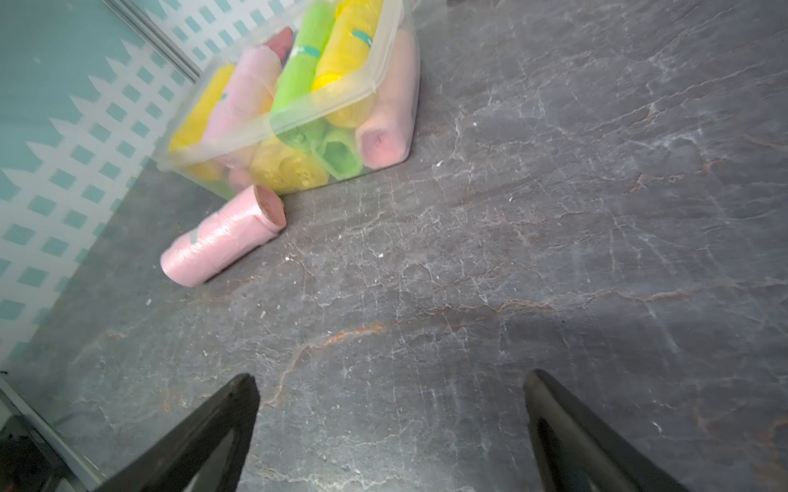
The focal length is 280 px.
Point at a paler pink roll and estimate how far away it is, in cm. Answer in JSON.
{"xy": [247, 222], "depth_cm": 28.2}
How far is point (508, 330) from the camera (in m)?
0.17
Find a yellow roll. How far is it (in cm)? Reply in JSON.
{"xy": [346, 52], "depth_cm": 22.2}
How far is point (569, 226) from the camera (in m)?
0.18
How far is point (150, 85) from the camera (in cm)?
70.5
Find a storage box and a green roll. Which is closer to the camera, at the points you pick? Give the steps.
Storage box: at (335, 125), depth ≈ 23.5 cm
Green roll: at (335, 151), depth ≈ 26.1 cm
Compare the depths: 23.5 < 26.1
Closer to the camera: storage box
